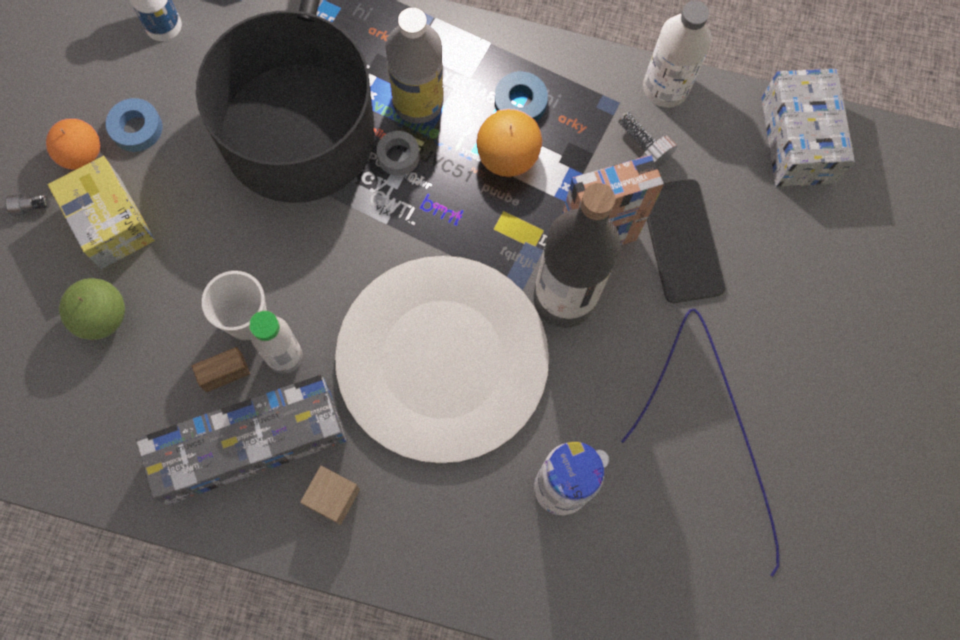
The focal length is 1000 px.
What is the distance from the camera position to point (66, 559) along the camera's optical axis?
1904mm

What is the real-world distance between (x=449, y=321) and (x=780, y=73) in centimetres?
50.8

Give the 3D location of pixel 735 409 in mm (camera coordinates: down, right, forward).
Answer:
(105, 299, 1172)

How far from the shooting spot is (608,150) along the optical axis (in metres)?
1.267

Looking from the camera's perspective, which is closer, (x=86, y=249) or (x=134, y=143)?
(x=86, y=249)

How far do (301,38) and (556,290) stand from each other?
18.10 inches

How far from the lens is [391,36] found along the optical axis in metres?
1.151

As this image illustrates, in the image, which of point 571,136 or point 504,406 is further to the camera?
point 571,136

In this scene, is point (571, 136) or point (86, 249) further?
point (571, 136)

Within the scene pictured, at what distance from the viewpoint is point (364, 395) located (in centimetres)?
115.7

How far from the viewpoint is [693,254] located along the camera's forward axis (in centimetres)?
122.1

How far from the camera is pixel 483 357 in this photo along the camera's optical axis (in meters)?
1.182

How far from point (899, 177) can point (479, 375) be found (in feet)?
1.943

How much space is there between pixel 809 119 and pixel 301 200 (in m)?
0.626

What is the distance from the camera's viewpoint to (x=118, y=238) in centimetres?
116.5

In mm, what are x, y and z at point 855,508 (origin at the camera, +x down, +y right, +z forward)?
(216, 430, 1146)

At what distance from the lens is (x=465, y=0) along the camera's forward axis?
2.274 meters
